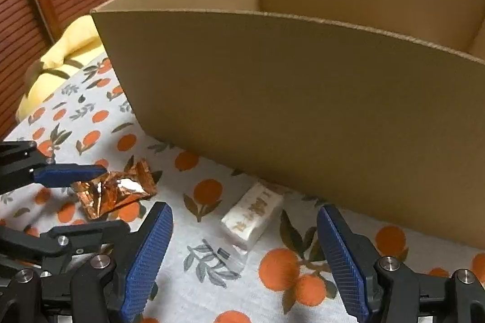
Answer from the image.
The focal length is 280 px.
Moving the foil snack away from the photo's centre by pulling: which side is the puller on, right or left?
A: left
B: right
A

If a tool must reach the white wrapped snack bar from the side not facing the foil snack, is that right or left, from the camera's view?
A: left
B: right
B

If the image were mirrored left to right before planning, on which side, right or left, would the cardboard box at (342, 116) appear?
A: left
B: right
A

